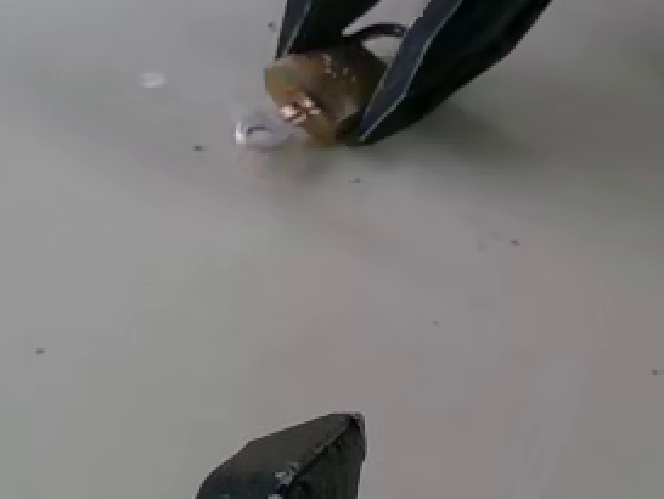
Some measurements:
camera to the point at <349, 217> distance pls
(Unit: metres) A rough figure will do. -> roughly 0.22 metres
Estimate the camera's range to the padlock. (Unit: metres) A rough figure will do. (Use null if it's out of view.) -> roughly 0.24 metres
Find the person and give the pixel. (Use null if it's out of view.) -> null
